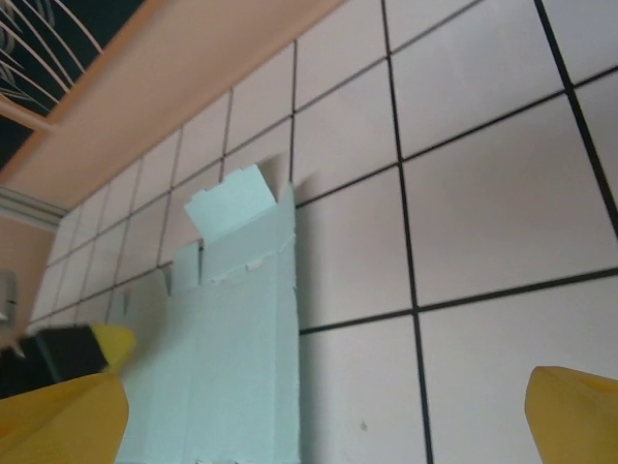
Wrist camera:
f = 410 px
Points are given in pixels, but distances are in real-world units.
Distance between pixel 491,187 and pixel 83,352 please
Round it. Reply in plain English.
Pixel 491,187 and pixel 83,352 are 30 cm apart.
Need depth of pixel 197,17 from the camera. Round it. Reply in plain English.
The image puts pixel 197,17 at a depth of 44 cm.
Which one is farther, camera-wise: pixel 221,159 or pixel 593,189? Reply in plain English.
In terms of distance to the camera, between pixel 221,159 and pixel 593,189 the larger belongs to pixel 221,159.
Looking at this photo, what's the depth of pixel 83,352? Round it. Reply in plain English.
The camera is separated from pixel 83,352 by 30 cm.
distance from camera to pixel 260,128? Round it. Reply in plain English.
The depth at pixel 260,128 is 40 cm.
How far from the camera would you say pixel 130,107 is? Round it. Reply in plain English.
The camera is separated from pixel 130,107 by 56 cm.
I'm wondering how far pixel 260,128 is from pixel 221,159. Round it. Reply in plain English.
Pixel 221,159 and pixel 260,128 sit about 6 cm from each other.
